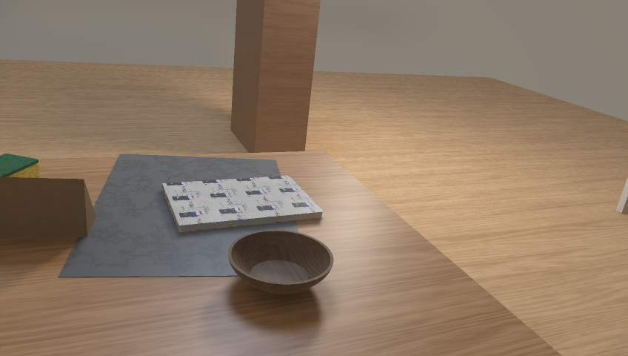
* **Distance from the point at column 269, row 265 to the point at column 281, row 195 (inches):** 8.5
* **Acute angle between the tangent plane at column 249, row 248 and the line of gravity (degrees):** 39
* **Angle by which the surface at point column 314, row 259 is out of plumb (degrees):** 45
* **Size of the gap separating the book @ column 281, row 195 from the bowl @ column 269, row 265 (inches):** 3.4
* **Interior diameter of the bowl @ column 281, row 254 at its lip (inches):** 4.8
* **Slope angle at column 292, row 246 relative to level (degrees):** 48
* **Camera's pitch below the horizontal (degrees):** 21
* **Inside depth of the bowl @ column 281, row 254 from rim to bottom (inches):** 1.2
